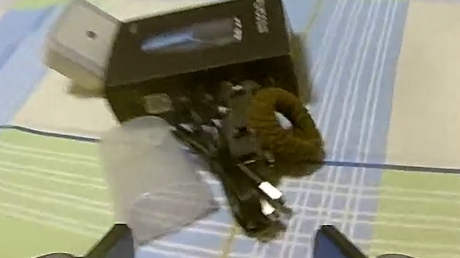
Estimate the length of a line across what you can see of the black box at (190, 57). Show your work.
True size ≈ 12.4 cm
Endpoints: (106, 70), (291, 42)
Size in pixels = sqrt((291 - 106)^2 + (70 - 42)^2) = 187 px
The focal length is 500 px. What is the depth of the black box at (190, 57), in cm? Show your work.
Depth = focal length * true size / size in pixels = 500 * 12.4 / 187 = 33.2 cm
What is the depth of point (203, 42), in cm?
32.4
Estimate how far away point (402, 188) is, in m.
0.264
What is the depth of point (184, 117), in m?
0.318
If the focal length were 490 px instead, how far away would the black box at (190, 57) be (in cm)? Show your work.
Depth = focal length * true size / size in pixels = 490 * 12.4 / 187 = 32.5 cm
